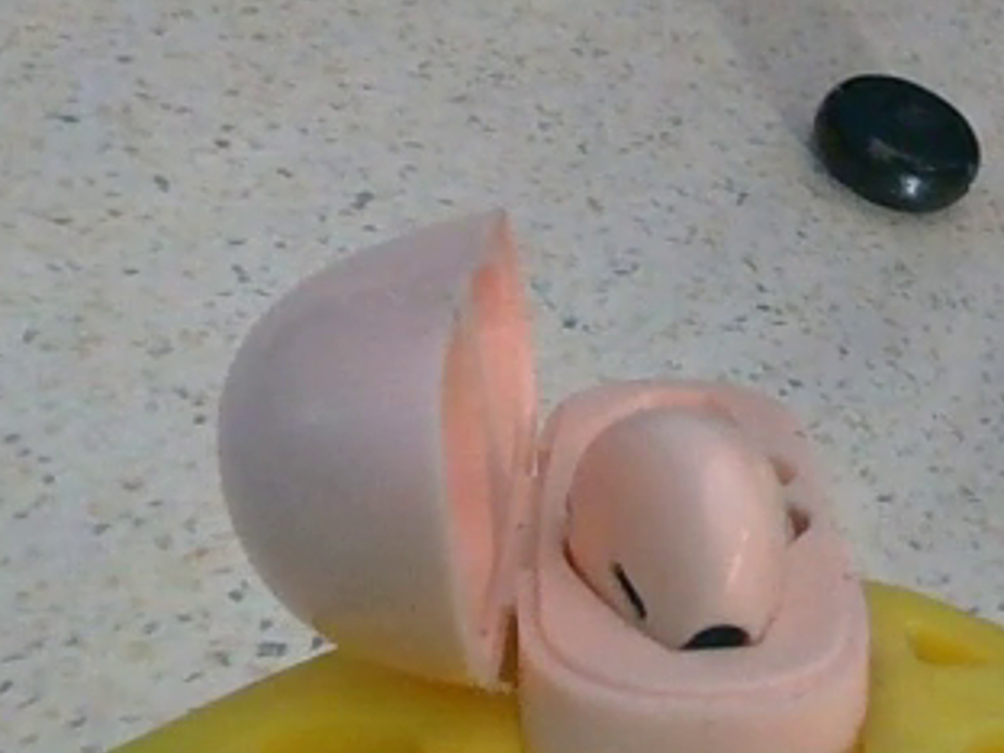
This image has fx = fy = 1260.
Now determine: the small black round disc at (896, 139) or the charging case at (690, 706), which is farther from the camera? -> The small black round disc is more distant.
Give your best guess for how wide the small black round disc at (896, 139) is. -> roughly 0.048 meters
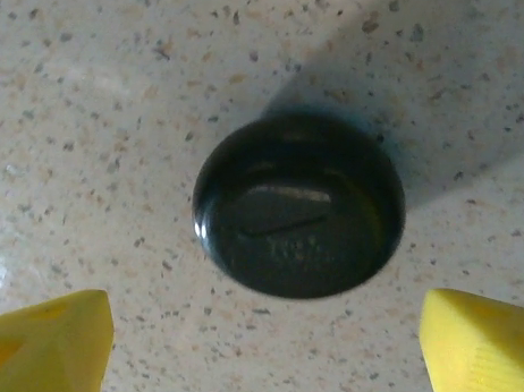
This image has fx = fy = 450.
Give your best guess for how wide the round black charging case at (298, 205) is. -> roughly 0.047 meters
